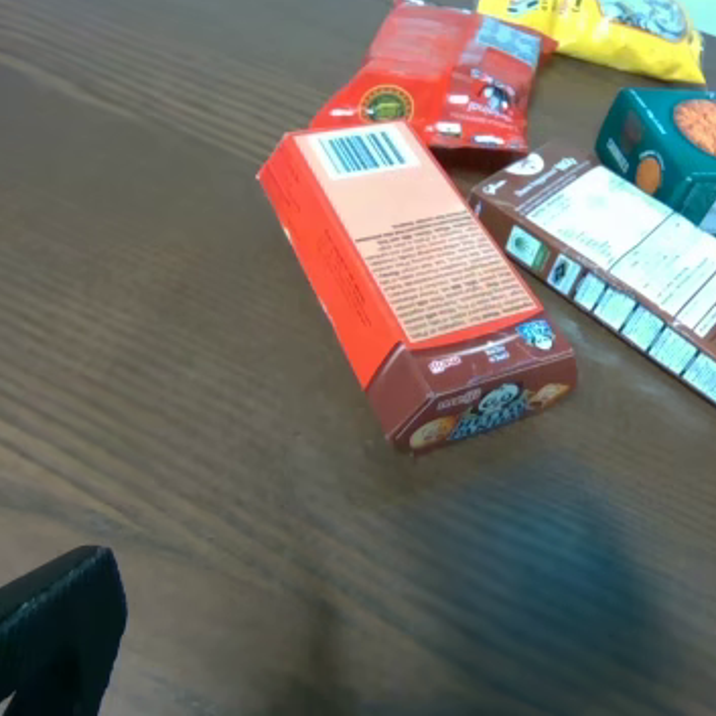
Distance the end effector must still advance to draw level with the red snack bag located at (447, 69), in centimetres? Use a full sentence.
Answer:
Looking down the gripper's axis, the fingertips are behind the red snack bag located at (447, 69) by 31.6 cm.
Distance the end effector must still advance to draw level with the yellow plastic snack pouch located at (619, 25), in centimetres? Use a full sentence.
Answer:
Looking down the gripper's axis, the fingertips are behind the yellow plastic snack pouch located at (619, 25) by 41.3 cm.
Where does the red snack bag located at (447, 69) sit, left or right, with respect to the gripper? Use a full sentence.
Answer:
With the gripper as reference, the red snack bag located at (447, 69) sits to the right.
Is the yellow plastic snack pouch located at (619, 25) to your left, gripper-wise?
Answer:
nope
